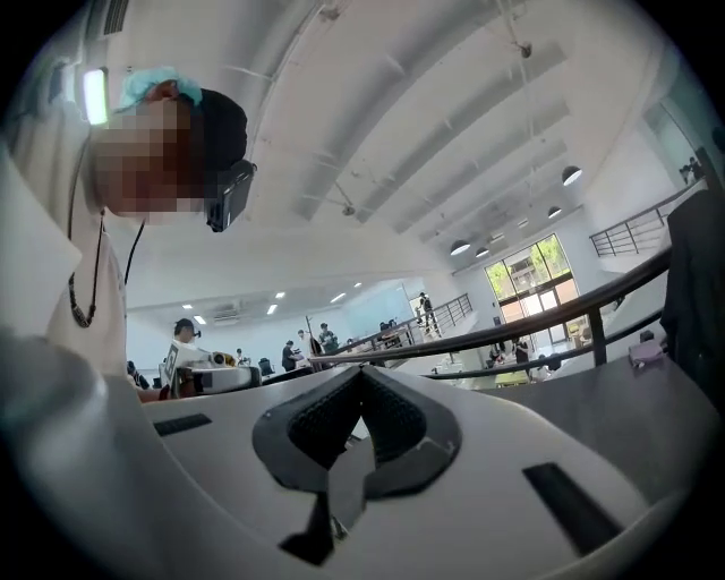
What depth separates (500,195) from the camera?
103.84 inches

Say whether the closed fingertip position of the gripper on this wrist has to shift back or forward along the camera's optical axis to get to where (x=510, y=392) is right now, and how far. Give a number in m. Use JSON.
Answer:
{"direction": "forward", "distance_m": 0.376}

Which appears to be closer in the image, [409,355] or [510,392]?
[510,392]

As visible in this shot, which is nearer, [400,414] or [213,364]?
[400,414]

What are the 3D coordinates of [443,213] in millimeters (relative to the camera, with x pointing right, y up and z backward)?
(1577, 1448, -3078)

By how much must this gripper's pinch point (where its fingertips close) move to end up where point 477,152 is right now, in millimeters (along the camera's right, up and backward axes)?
(1692, 2047, -1769)

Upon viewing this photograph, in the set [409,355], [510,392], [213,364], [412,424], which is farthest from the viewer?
[409,355]

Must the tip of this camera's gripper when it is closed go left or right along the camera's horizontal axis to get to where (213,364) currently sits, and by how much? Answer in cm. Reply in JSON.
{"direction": "left", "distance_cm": 23.4}

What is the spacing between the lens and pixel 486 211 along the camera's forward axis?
3064mm

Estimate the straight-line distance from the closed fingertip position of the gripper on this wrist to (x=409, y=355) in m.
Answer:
0.932

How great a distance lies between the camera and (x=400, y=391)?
0.265ft

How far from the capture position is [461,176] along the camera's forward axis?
90.55 inches

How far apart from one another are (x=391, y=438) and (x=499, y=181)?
152.62 inches

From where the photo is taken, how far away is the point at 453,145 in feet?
5.874

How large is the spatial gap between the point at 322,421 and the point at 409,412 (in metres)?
0.044

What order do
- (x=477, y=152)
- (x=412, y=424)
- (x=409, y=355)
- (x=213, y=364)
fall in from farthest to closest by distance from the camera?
(x=477, y=152) → (x=409, y=355) → (x=213, y=364) → (x=412, y=424)

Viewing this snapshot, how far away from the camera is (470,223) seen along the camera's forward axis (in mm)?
3430

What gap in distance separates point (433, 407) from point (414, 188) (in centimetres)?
297.7

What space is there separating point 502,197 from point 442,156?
1857 mm

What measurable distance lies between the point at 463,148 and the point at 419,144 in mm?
720

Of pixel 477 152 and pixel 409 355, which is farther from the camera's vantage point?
pixel 477 152

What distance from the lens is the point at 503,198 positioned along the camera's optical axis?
272.7 centimetres

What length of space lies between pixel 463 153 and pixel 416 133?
2.843ft

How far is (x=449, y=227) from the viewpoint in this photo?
3466mm

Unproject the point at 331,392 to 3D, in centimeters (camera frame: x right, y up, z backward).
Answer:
(-1.7, -5.6, -8.1)

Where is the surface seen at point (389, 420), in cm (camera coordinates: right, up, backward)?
(1.4, -7.6, -8.1)

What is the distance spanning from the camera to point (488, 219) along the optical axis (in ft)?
10.920
